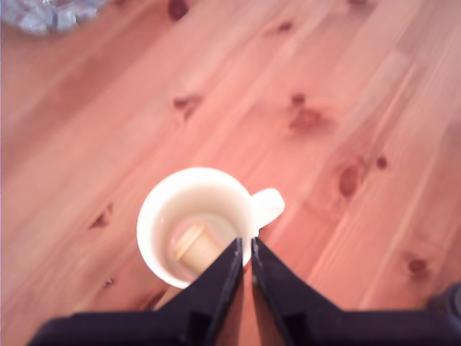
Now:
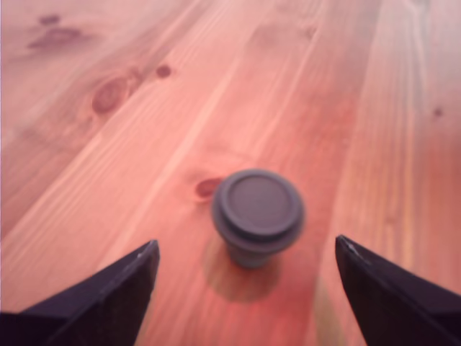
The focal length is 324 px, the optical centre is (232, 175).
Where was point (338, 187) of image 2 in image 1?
out of view
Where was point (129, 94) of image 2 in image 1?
[361, 181]
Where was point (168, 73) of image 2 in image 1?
[385, 165]
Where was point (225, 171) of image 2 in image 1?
[427, 256]
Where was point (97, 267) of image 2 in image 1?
[359, 304]
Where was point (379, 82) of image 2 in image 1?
out of view
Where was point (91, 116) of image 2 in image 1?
[339, 197]
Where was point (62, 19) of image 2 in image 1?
[306, 100]
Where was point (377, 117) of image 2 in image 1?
out of view
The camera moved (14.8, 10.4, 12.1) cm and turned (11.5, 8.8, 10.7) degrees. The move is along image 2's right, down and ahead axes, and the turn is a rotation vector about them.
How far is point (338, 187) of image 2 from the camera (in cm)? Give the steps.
In image 1: out of view, so can't triangulate
Depth ≈ 17.8 cm
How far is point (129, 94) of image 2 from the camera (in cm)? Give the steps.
In image 1: (361, 181)
Lens distortion: small
Without the rotation = (361, 181) rotated by (-11.5, -8.8, -10.7) degrees = (313, 226)
Disparity in x = 313 − 129 = 184 px
Pixels from centre = 313 − 232 = 81 px
Depth = (focal length × move right − pixels from centre × move ahead) ÷ disparity = (324 × 14.8 − 81 × 12.1) ÷ 184 = (4795.2 − 980.1) ÷ 184 = 3815.1 ÷ 184 = 20.7 cm
